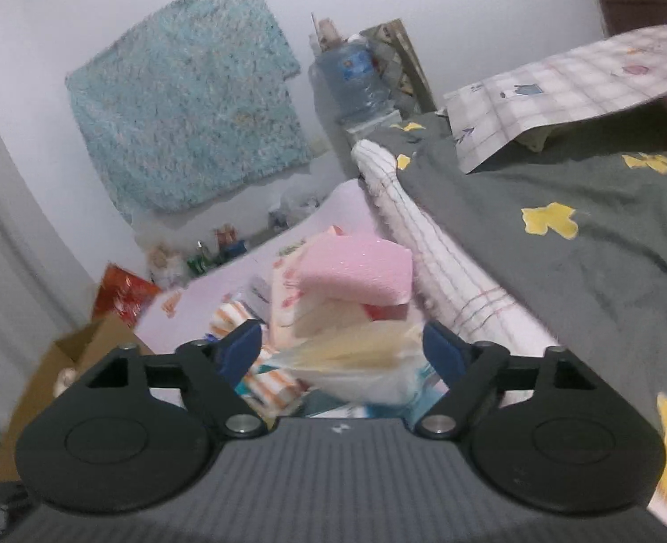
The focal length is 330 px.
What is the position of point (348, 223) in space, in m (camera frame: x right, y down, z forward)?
(0.022, -0.069, 0.475)

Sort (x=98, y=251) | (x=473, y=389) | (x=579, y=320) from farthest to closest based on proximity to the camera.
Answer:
(x=98, y=251) → (x=579, y=320) → (x=473, y=389)

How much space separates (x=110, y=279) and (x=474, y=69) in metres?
2.248

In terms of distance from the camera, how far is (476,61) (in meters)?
1.461

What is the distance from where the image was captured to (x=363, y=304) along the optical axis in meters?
0.288

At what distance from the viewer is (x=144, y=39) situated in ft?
4.282

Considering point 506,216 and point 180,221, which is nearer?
point 506,216

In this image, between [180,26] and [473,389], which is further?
[180,26]

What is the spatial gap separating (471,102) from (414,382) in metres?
0.449

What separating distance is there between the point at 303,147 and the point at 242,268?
4.307ft

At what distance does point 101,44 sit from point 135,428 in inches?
88.61

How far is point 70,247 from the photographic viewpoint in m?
1.443

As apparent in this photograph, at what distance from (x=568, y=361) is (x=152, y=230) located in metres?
2.186

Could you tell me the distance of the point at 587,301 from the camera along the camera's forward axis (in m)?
0.179

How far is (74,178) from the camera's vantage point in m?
1.526

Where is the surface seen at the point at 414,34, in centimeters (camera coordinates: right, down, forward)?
(42.0, -122.3, 137.6)

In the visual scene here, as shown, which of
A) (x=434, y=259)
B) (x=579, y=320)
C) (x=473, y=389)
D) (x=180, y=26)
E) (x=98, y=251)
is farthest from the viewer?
(x=98, y=251)

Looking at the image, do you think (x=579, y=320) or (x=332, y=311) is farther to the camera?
(x=332, y=311)

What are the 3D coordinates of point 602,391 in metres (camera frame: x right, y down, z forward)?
(0.063, 0.030, 0.056)

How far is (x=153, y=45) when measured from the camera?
1.334 meters

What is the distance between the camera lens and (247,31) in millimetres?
1351

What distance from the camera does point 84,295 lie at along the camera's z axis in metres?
1.545

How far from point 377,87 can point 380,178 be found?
4.219ft
